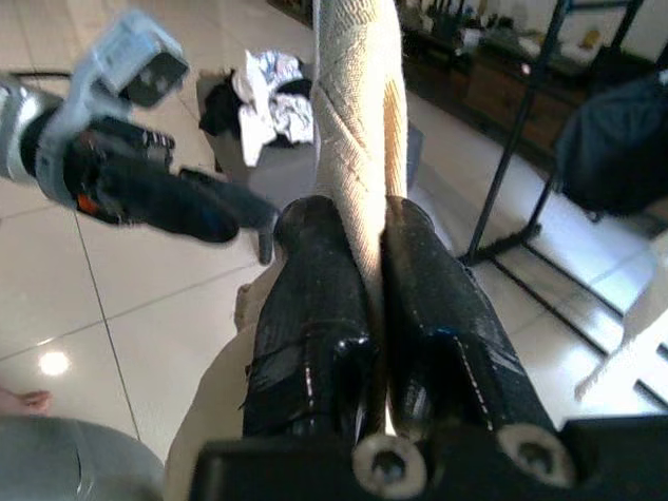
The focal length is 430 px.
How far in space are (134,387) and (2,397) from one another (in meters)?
0.223

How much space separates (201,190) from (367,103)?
0.461ft

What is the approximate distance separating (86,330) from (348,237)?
1.107 m

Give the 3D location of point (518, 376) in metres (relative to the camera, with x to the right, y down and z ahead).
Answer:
(0.029, 0.020, 0.068)

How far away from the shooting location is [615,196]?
0.840 metres

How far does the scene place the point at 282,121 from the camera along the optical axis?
1010mm

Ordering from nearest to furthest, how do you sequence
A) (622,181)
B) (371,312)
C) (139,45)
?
(371,312)
(139,45)
(622,181)

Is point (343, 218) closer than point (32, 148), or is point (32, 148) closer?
point (343, 218)

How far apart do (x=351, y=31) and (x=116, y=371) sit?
40.05 inches

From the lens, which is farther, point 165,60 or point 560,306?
point 560,306

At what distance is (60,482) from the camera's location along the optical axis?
0.842ft

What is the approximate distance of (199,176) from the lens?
0.212m

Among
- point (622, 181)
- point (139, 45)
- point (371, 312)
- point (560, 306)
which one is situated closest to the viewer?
point (371, 312)

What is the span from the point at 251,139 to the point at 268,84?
0.153 meters

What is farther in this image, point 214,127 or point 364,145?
point 214,127

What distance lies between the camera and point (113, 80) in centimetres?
22.2

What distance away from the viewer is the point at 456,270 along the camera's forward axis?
0.214ft

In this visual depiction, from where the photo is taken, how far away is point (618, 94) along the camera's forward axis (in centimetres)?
75.5

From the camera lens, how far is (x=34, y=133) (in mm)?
229

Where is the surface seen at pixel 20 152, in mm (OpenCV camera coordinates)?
(-173, -54, 232)

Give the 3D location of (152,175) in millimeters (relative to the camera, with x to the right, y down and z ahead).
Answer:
(-85, -35, 197)

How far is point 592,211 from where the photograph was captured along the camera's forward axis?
2.933 feet

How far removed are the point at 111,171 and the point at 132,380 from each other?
2.768 feet
